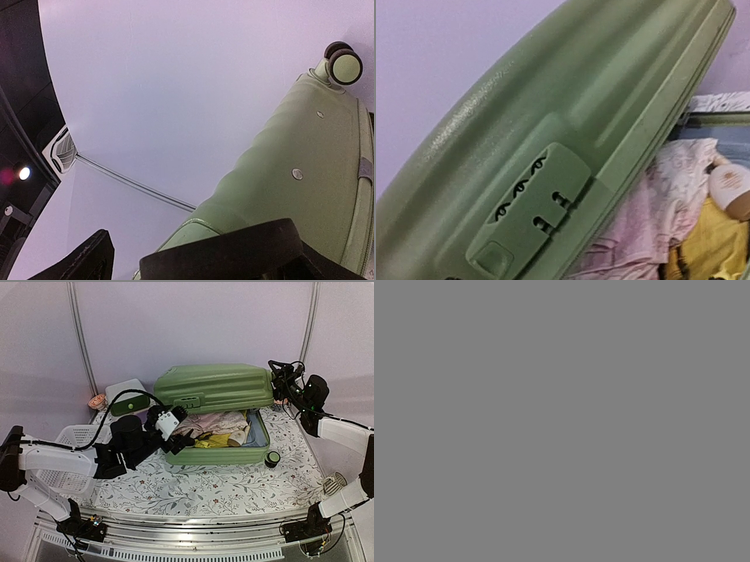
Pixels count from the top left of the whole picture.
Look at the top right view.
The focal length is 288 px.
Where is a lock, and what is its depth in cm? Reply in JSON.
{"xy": [531, 207], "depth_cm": 14.8}
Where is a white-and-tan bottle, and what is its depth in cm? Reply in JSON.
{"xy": [736, 189], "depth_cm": 30.2}
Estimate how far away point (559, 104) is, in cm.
17.3
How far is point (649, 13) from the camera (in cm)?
20.6
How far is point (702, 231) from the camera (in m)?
0.303
